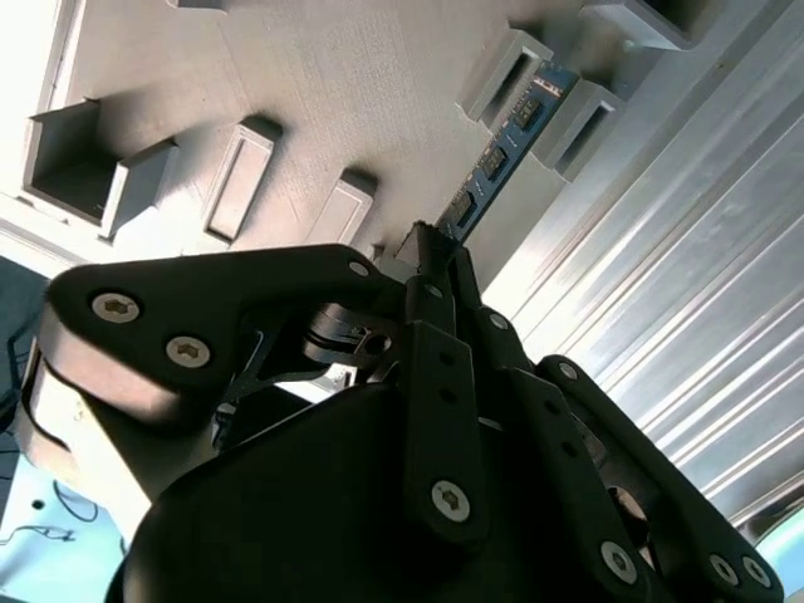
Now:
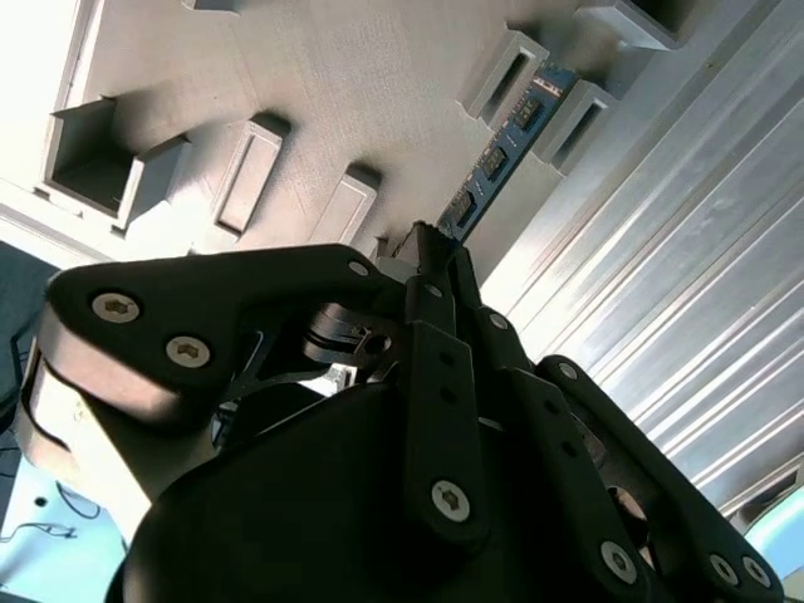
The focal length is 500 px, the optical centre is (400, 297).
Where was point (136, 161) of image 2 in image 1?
[119, 167]
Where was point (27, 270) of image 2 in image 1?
[22, 272]
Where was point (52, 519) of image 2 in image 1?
[49, 522]
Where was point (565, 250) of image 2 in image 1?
[571, 255]
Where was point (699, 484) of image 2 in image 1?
[707, 494]
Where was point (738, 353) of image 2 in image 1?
[746, 363]
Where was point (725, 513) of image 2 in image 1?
[733, 523]
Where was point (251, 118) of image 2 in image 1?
[241, 122]
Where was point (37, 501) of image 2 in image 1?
[34, 504]
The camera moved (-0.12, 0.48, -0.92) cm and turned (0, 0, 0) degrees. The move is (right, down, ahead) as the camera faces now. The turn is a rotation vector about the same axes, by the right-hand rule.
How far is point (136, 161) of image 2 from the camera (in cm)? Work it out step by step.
In image 1: (119, 167)
Lens distortion: small
With the camera's turn undone = (119, 167) rotated by (0, 0, 0) degrees = (119, 167)
Disparity in x = 119 − 136 = -17 px
Pixels from centre = 119 − 400 = -281 px
Depth = (focal length × move right − pixels from centre × move ahead) ÷ disparity = (500 × (-0.12) − (-281) × (-0.92)) ÷ (-17) = (-60 − 258.52) ÷ (-17) = -318.52 ÷ (-17) = 18.7 cm
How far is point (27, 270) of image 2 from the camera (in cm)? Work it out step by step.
In image 1: (22, 272)
Lens distortion: small
With the camera's turn undone = (22, 272) rotated by (0, 0, 0) degrees = (22, 272)
Disparity in x = 22 − 27 = -5 px, too small to triangulate
Estimated depth ≈ 121.9 cm
